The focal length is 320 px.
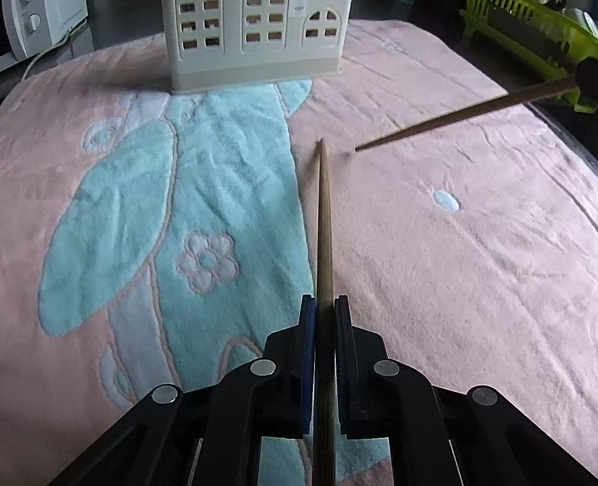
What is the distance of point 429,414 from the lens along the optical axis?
62 millimetres

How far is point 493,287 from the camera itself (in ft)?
0.58

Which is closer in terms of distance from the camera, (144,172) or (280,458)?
(280,458)

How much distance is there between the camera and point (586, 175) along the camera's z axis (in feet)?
0.88

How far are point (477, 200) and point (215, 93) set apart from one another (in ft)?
0.86

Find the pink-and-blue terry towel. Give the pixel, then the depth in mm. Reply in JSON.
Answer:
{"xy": [478, 252], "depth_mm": 194}

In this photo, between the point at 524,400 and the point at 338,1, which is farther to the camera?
the point at 338,1

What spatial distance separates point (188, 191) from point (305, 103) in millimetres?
148

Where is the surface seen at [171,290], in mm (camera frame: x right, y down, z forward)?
(-72, 27, 169)

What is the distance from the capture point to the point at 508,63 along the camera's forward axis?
53.3 centimetres

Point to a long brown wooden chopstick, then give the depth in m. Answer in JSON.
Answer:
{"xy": [323, 221], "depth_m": 0.169}

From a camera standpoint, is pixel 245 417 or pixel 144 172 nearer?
pixel 245 417

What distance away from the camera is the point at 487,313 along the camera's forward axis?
0.17 metres

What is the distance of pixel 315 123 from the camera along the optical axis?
0.868 ft

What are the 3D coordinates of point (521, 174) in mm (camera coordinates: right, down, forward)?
(215, -64, 250)

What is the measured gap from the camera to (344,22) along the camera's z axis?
280 mm

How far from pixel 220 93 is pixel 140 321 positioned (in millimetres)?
233

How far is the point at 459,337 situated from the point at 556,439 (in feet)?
0.32

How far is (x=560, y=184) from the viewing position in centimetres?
24.9
